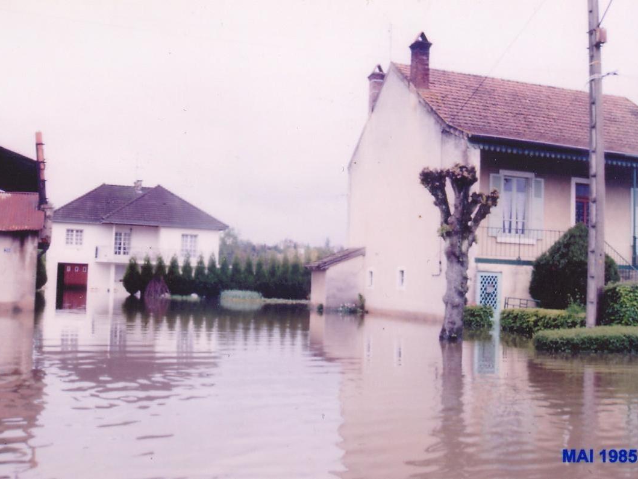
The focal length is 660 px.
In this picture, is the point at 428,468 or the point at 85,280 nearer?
the point at 428,468

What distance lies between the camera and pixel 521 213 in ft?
77.0

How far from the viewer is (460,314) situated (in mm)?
17045

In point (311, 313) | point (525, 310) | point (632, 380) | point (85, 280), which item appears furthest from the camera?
point (85, 280)

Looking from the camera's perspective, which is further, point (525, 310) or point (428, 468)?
point (525, 310)

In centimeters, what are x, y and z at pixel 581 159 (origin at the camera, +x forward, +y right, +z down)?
(2317, 908, -277)

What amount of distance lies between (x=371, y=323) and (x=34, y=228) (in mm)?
11788

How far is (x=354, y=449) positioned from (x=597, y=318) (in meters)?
10.8

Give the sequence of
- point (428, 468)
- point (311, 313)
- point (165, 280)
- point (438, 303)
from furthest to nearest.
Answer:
1. point (165, 280)
2. point (311, 313)
3. point (438, 303)
4. point (428, 468)

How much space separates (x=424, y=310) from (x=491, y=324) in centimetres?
335

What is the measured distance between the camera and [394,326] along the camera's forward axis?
2218 cm

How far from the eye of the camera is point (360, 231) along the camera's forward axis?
30544 millimetres

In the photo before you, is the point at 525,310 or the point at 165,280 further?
the point at 165,280

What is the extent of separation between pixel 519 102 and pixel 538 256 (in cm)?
690

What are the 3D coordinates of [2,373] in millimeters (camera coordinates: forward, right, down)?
(9790, -4712, 1988)

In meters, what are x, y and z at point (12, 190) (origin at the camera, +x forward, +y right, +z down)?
(36.79, -17.13, -2.75)

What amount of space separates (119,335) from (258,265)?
2685 centimetres

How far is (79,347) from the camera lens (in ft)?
44.7

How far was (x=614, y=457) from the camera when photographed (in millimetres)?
6236

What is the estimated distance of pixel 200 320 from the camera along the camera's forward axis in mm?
22439

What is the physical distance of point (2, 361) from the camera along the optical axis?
1100 centimetres

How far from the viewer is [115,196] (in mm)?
54146

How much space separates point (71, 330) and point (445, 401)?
11.8 m
